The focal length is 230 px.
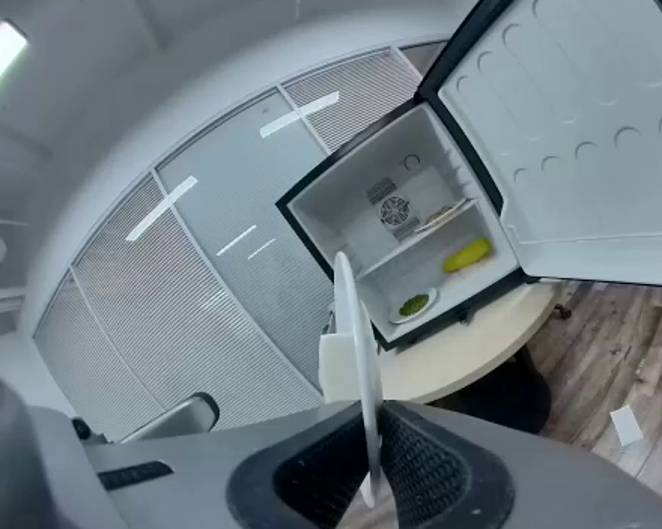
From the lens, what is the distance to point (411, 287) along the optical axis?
2.243ft

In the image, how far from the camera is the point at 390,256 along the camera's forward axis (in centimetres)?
52.6

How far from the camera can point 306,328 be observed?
1526 mm

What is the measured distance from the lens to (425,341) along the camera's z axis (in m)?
0.50

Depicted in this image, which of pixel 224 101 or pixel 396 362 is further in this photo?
pixel 224 101

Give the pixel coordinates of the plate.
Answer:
[354, 350]

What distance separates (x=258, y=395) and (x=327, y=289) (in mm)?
950

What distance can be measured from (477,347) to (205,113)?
222.0 centimetres

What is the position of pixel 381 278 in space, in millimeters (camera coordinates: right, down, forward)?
(158, 44, 703)

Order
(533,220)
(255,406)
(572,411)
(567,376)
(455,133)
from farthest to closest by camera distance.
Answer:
(255,406)
(567,376)
(572,411)
(455,133)
(533,220)

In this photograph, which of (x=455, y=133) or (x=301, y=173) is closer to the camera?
(x=455, y=133)

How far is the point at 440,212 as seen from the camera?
50.5 cm

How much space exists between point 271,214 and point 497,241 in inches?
54.75

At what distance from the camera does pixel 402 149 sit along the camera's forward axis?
0.60m

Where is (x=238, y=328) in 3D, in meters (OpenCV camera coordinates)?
(-0.652, 0.428, 1.529)

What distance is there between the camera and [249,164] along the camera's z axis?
1.58m

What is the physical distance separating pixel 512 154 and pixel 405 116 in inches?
9.06

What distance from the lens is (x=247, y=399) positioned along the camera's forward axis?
151.3 cm
